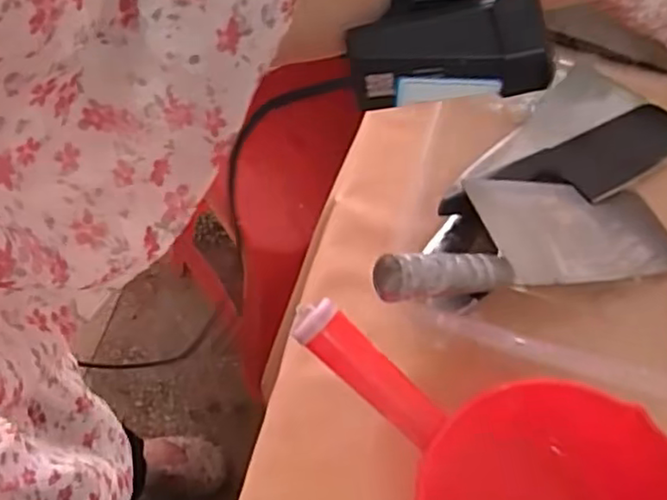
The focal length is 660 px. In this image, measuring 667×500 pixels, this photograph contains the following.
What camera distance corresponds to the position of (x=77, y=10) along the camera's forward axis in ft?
0.670

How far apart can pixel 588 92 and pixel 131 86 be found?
0.542 m

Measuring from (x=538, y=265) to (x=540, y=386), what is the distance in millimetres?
89

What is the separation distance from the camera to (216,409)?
1248 mm

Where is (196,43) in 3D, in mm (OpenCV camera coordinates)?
(-51, -76, 240)

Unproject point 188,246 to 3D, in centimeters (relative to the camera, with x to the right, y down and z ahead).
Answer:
(-25.4, -0.7, 114.0)

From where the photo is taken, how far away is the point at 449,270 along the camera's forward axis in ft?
1.405

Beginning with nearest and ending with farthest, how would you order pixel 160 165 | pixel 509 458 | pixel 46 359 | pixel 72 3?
pixel 72 3
pixel 46 359
pixel 160 165
pixel 509 458

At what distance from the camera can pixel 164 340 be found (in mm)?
1256

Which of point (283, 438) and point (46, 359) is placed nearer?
point (46, 359)

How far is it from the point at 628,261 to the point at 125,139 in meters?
0.442

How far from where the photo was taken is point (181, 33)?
23.9 centimetres

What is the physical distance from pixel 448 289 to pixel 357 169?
0.701ft

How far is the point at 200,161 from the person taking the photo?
10.55 inches

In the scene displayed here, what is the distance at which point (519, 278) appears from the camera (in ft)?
1.568

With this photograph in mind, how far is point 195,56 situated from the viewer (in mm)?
244

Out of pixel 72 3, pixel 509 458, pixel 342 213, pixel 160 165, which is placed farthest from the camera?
pixel 342 213

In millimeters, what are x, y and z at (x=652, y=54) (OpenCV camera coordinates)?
(316, -194, 675)

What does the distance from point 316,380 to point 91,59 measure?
327 millimetres

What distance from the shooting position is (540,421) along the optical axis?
0.487 meters

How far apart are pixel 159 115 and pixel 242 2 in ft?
0.179

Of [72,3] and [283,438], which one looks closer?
[72,3]

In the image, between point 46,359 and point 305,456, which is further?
point 305,456
